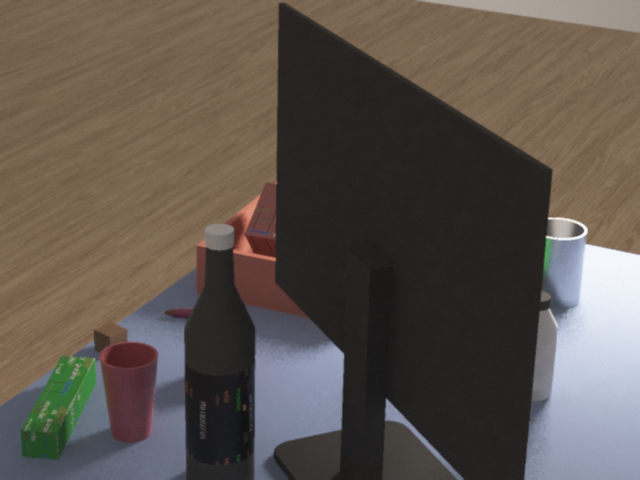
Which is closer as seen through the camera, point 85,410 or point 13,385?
point 85,410

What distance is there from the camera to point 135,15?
6.386 m

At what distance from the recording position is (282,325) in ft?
6.592

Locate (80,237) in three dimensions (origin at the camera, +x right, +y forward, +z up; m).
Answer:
(-0.675, 4.201, 0.007)

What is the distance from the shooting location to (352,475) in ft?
5.349

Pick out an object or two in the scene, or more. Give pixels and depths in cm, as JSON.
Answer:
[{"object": "box", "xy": [58, 408], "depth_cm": 172.2}, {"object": "cube", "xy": [109, 336], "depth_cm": 190.2}]

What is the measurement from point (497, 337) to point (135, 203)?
3188 mm

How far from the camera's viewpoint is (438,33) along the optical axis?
6.238 meters

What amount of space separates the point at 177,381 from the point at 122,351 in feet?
0.474

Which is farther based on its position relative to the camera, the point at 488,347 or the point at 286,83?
the point at 286,83

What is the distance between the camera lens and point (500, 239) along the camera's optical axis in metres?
1.309

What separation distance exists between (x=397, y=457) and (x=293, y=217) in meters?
0.305

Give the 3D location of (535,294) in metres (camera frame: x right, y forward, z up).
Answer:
(0.184, 1.271, -0.046)

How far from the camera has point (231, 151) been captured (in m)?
4.871

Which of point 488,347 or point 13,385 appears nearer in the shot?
point 488,347

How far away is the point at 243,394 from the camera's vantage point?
1589mm

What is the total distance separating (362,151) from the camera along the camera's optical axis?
154.9 cm

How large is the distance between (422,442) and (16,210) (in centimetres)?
283.5
